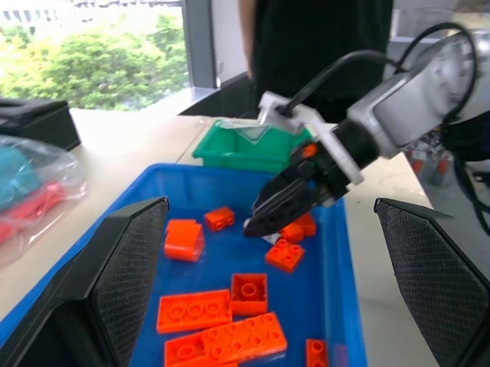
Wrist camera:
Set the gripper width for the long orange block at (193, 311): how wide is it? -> 29 mm
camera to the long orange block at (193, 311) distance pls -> 240 mm
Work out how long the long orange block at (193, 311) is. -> 57 mm
